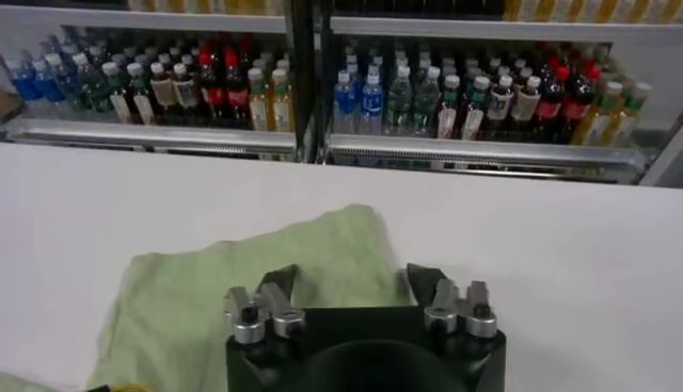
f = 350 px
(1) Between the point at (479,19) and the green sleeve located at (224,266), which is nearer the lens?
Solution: the green sleeve located at (224,266)
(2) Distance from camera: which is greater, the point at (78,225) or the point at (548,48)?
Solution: The point at (548,48) is farther.
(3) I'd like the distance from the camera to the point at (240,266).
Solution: 21.8 cm, roughly.
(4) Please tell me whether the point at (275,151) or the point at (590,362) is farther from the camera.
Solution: The more distant is the point at (275,151).
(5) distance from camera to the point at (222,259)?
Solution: About 22.2 cm from the camera.
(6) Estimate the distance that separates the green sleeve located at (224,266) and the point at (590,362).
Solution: Around 20.9 cm.
